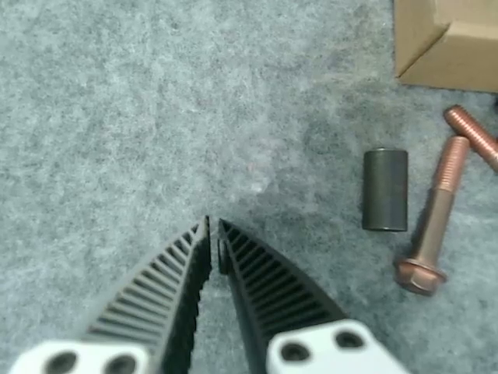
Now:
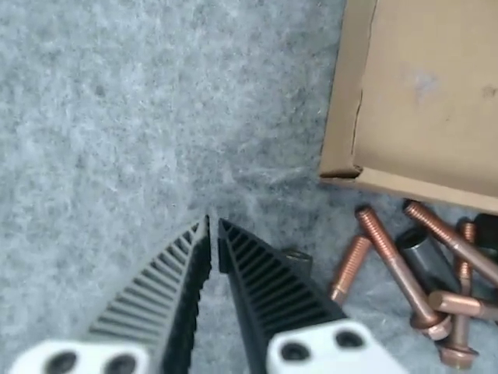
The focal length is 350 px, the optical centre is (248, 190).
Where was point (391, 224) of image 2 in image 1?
[487, 122]
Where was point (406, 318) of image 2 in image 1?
out of view
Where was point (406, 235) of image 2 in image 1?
out of view
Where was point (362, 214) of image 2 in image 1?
[453, 113]
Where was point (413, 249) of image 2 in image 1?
out of view
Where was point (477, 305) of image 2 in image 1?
out of view
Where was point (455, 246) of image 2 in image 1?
out of view
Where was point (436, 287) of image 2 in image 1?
out of view
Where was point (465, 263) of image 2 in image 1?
out of view
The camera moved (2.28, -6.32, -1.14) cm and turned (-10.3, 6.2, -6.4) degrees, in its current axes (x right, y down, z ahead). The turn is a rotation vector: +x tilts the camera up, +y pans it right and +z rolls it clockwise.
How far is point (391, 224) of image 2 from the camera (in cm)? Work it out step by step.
Match in image 1: (487, 122)
Lens distortion: small
Corrected for the turn = (487, 122) rotated by (10.3, -6.2, 6.4) degrees = (453, 86)
Parallax in y = 86 - 224 = -138 px
Pixels from centre = 86 - 190 = -104 px
Depth = (focal length * move down - pixels from centre * move ahead) / parallax = (350 * (-6.32) - (-104) * (-1.14)) / (-138) = (-2212 - 118.56) / (-138) = -2330.56 / (-138) = 16.9 cm
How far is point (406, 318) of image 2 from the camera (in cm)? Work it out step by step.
Match in image 1: out of view, so can't triangulate
Depth ~ 17.2 cm
